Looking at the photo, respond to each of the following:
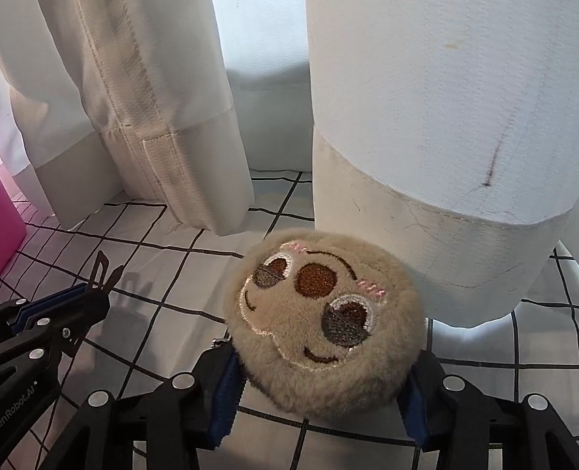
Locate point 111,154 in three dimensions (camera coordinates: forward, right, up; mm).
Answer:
(197, -140, 64)

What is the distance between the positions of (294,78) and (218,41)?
0.066 metres

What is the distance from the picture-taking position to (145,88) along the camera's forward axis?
0.371 feet

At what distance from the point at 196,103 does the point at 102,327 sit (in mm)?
134

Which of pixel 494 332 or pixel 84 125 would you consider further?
pixel 84 125

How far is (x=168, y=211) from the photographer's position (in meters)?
0.207

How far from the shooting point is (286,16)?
5.49 inches

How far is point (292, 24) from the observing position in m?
0.143

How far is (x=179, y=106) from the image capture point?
0.119 m

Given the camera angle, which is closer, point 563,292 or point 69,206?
point 563,292

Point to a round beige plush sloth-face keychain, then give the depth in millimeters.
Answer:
[326,328], 81 millimeters

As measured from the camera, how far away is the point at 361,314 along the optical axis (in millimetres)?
81

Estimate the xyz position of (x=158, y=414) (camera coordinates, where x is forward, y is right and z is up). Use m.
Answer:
(0.061, -0.035, -0.045)

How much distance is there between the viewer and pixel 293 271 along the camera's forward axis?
0.307 ft

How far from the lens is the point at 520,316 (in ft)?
0.364

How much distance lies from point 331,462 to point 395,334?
60mm

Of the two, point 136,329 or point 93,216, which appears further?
point 93,216

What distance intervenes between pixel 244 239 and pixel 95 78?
0.150 meters
